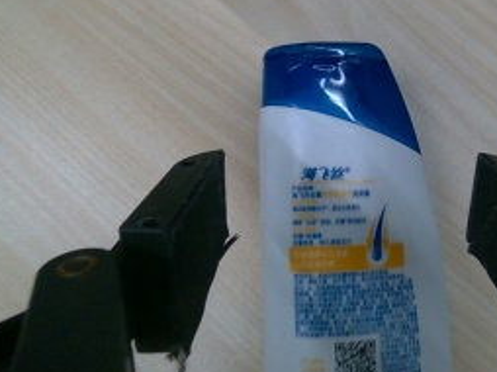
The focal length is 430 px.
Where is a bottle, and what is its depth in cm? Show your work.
Location: (347, 237)
Endpoints: (260, 215), (432, 211)
Size in pixels = √((432 − 260)² + (215 − 211)²) = 172 px
Physical size ≈ 5.4 cm
Distance from the camera = focal length × physical size ÷ size in pixels = 430 × 5.4 ÷ 172 = 13.5 cm
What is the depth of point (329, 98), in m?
0.132
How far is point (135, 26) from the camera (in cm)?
17.0
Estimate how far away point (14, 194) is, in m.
0.161
